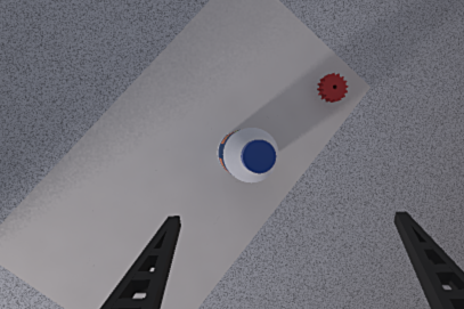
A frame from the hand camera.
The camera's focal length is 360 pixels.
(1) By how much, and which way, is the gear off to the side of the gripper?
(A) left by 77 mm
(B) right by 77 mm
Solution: (B)
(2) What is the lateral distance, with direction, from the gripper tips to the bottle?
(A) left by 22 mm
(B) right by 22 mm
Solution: (A)
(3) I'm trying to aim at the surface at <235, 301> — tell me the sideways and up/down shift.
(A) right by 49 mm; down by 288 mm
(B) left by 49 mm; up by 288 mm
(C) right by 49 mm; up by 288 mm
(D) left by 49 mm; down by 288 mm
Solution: (D)
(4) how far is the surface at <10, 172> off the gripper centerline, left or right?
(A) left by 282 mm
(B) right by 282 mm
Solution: (A)
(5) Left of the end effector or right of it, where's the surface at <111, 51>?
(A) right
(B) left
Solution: (B)
